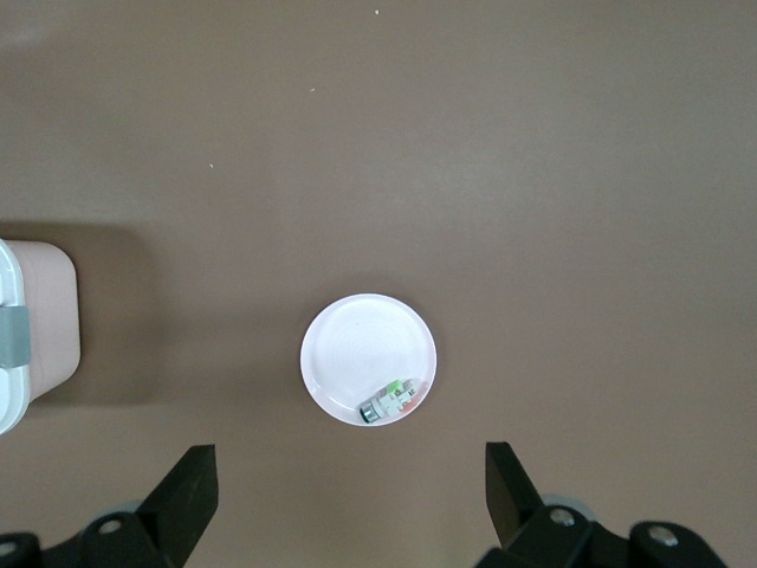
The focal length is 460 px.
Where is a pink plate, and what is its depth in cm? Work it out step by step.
Location: (355, 342)
Endpoints: (301, 360), (435, 360)
Size in pixels = 435 - 301 = 134 px
Physical size: about 18.5 cm
Distance from the camera = focal length * physical size / size in pixels = 460 * 18.5 / 134 = 63.5 cm
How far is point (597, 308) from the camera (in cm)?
62.9
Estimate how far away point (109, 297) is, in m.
0.630
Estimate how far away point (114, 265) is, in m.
0.625
